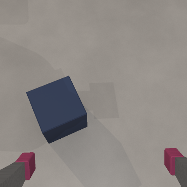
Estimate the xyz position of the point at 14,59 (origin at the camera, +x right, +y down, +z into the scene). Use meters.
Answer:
(-0.090, -0.039, 0.304)

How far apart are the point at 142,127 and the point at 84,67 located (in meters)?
0.093

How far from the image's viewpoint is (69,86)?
246mm

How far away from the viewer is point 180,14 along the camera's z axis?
33.5cm

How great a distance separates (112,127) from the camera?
27.5cm

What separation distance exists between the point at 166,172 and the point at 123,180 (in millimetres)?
43

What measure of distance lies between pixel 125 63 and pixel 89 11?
85 mm

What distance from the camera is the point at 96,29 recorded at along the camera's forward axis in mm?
323

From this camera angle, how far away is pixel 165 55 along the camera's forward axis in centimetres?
31.0

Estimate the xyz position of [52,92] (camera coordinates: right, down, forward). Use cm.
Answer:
(-3.7, -0.1, 24.3)

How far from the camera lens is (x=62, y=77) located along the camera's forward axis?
29.6 cm

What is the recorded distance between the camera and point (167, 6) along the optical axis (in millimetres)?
340

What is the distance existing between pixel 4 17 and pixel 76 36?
3.65 inches

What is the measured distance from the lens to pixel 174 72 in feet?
0.989

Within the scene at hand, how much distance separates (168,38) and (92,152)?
166 mm

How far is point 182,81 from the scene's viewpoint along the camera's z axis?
297 millimetres

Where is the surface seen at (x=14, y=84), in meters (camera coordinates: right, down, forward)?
(-0.086, -0.010, 0.292)
